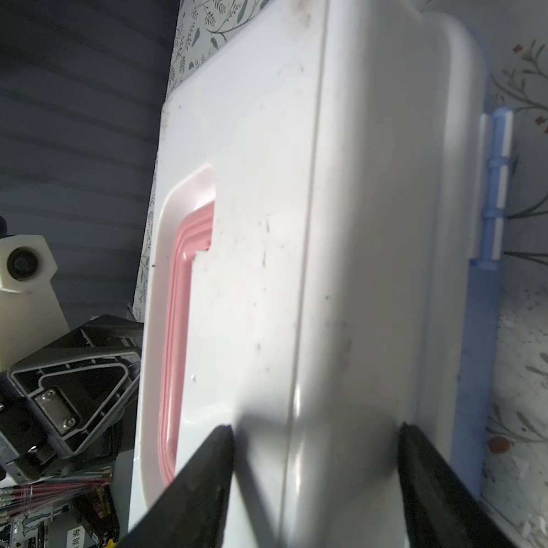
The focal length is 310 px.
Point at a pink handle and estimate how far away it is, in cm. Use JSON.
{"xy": [194, 231], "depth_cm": 13.4}
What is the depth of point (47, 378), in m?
0.20
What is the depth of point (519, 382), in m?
0.15
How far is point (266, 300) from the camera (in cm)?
8.5
